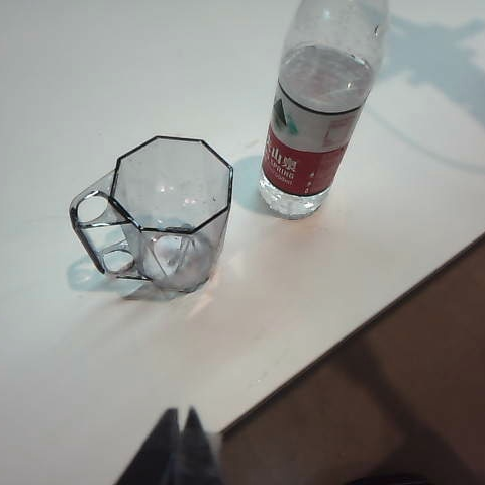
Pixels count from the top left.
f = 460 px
1. I need the 3D location of the mug in the camera's coordinate frame (x right, y down, z forward). What is it in cm?
(-4.5, -3.8, 35.1)
2. Give me the signed offset of the bottle from the camera along each of the axes x right, y down, z forward, in cm.
(6.6, -11.8, 28.2)
